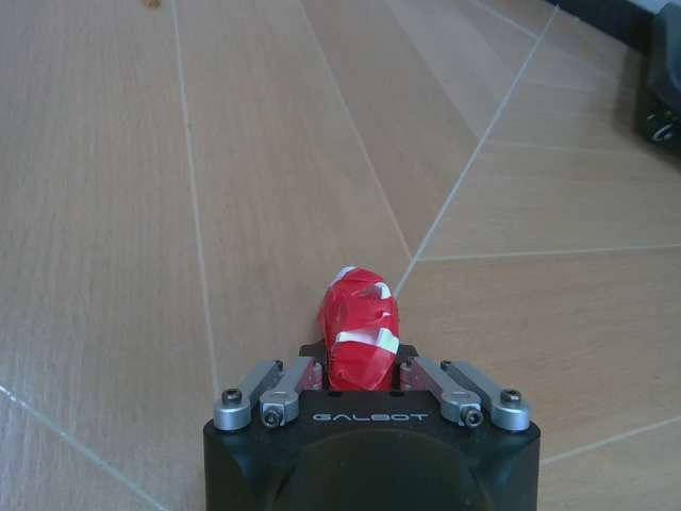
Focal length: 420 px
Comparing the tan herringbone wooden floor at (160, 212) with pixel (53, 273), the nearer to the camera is pixel (53, 273).
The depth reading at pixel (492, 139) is four hundred twenty-four millimetres.
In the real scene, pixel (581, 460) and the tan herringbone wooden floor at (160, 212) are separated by two hundred eighty-five millimetres, point to point.
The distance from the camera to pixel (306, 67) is four hundred two millimetres.
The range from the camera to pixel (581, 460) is two hundred thirty-four millimetres.
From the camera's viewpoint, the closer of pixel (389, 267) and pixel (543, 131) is pixel (389, 267).
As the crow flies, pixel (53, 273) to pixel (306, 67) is two hundred ninety-six millimetres.
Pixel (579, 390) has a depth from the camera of two hundred sixty-three millimetres.
